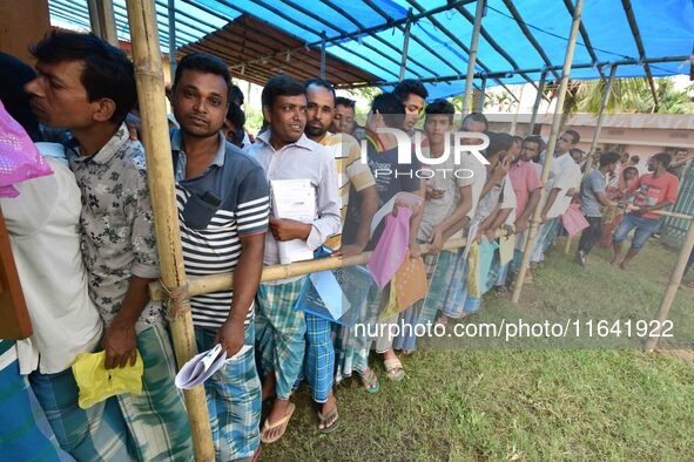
Which is the closer of the two, the man holding papers near (221, 244) or the white paper document near (296, 210)?
=> the man holding papers
Depth comparison between point (377, 231) and point (11, 310): which is farther?
=> point (377, 231)
What's the camera's distance to point (349, 194)?
=> 5.4 ft
What is the true 3D distance from the white paper document near (296, 210) to point (11, 310)?
=> 2.8 ft
Report the depth value at the flip flop near (276, 425).
=> 5.8 ft
i need the depth for point (316, 364)
=> 5.8 ft
